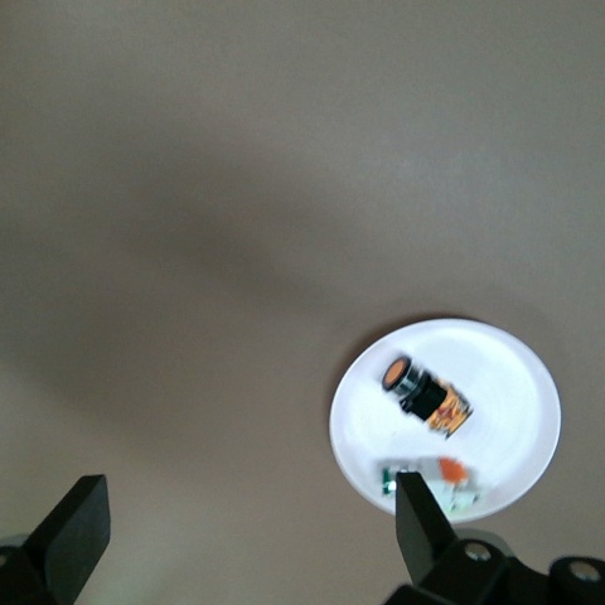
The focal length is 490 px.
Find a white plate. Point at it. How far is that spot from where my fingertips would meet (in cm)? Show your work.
Where the fingertips would meet: pixel (251, 482), depth ≈ 16.4 cm
White plate: pixel (506, 441), depth ≈ 40.7 cm
Ahead = object depth - fingertip depth = 40.7 - 16.4 = 24.3 cm
Right of the fingertips ≈ 19.7 cm
Down from the fingertips ≈ 5.6 cm
Total distance = √(ahead² + right² + down²) = √(24.3² + 19.7² + 5.6²) = 31.8 cm
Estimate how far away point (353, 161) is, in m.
0.369
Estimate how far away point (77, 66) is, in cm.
37.4
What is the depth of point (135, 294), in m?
0.419
